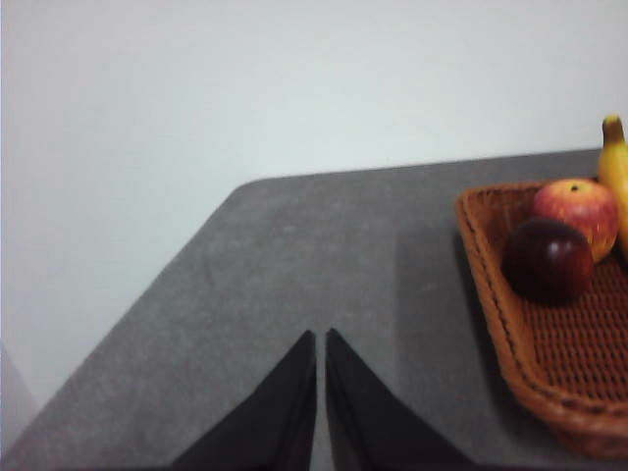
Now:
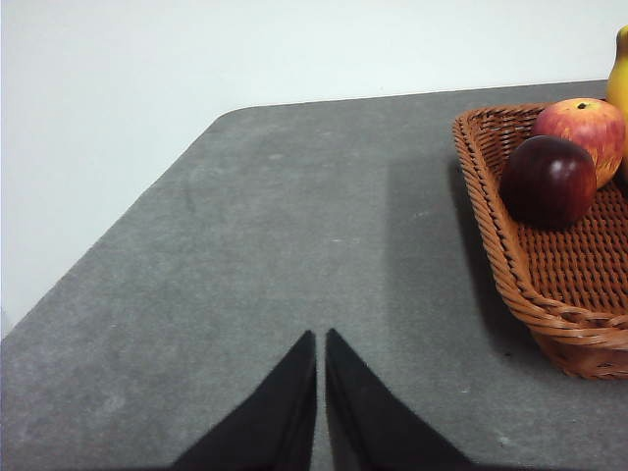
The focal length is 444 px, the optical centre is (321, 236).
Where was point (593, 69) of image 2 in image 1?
[588, 138]
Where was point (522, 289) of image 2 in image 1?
[524, 376]
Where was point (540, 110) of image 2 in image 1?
[537, 188]
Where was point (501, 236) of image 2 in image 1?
[504, 320]
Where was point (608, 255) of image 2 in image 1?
[609, 331]
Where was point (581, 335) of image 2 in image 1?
[581, 422]
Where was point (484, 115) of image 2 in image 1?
[483, 193]
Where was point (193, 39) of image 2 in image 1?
[212, 120]
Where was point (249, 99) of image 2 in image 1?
[263, 172]
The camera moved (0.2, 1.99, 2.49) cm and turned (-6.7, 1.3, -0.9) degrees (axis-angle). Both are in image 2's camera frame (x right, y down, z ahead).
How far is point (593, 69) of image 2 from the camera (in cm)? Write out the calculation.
Same point in image 1: (588, 138)
Lens distortion: small
With the camera's turn undone = (588, 138) rotated by (6.7, -1.3, 0.9) degrees = (585, 88)
Disparity in y = 88 - 69 = 19 px
Pixels from centre = 88 - 236 = -148 px
Depth = (focal length * move down - pixels from centre * move ahead) / disparity = (444 * 1.99 - (-148) * 2.49) / 19 = (883.56 - (-368.52)) / 19 = 1252.08 / 19 = 65.9 cm
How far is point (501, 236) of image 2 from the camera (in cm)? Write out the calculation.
Same point in image 1: (504, 320)
Lens distortion: small
With the camera's turn undone = (504, 320) rotated by (6.7, -1.3, 0.9) degrees = (489, 269)
Disparity in y = 269 - 236 = 33 px
Pixels from centre = 269 - 236 = 33 px
Depth = (focal length * move down - pixels from centre * move ahead) / disparity = (444 * 1.99 - 33 * 2.49) / 33 = (883.56 - 82.17) / 33 = 801.39 / 33 = 24.3 cm
